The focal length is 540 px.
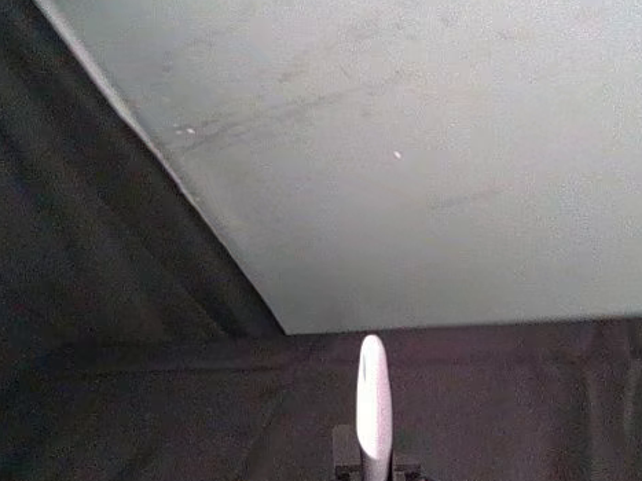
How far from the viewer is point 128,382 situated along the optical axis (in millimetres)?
670

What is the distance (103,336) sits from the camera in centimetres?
95.8

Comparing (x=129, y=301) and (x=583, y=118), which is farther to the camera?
(x=129, y=301)

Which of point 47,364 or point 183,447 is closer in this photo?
point 183,447

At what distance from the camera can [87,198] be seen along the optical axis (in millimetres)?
908

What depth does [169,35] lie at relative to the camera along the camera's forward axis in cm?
77.6

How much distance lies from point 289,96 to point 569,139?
369mm

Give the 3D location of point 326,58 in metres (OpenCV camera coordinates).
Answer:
(0.007, -0.233, 0.692)

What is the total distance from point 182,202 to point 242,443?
55.7 centimetres

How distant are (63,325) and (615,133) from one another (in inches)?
34.37

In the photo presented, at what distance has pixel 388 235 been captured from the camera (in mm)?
835

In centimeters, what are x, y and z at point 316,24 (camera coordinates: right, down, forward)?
(-0.5, -26.8, 66.8)

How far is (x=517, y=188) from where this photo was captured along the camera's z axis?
2.263 feet

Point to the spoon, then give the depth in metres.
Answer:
(371, 437), 0.148 metres

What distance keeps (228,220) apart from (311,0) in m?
0.438

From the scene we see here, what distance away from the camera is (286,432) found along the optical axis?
451 mm

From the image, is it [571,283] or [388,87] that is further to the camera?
[571,283]

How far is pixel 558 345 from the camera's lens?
37.1 centimetres
